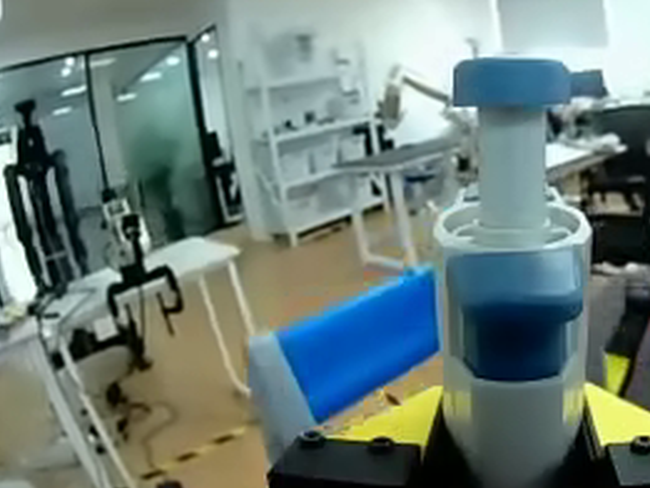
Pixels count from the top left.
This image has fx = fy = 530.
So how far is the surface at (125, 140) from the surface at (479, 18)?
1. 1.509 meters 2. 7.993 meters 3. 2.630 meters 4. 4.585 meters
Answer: 4
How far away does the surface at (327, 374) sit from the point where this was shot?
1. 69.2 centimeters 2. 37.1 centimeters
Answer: 2
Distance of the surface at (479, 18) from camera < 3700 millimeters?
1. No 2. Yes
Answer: 1
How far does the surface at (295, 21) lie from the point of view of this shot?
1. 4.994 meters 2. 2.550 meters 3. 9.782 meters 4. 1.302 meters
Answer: 1
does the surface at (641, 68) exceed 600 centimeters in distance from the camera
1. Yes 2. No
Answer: 2
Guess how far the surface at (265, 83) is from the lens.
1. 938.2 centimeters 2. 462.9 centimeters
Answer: 2
